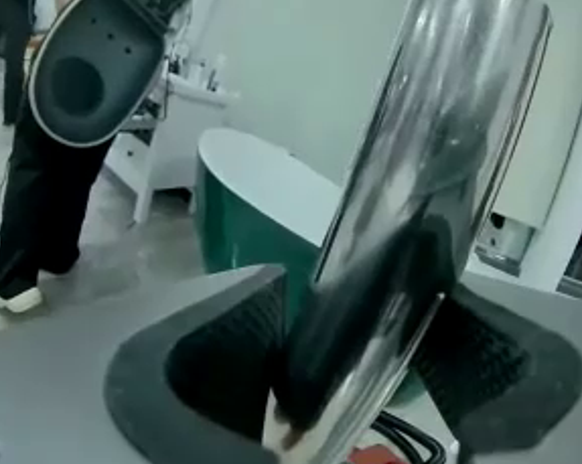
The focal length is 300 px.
Operator: Is the spot at pixel (280, 185) or is the spot at pixel (286, 1) the farther one from the camera?
Robot: the spot at pixel (286, 1)
Operator: what depth is the spot at pixel (526, 274) at
Use m.
Robot: 1.30 m
Operator: Quick check: how far is the spot at pixel (177, 110) from the spot at pixel (526, 274)? Use m.
Robot: 1.93 m
Operator: Which is nearest the camera out of the spot at pixel (211, 51) and the spot at pixel (175, 96)?
Robot: the spot at pixel (175, 96)
Operator: depth from camera for the spot at pixel (134, 142)
Use m.
Robot: 1.58 m
Operator: How far into the scene is the spot at pixel (177, 110), counting from the camera? Use m.
Robot: 1.47 m
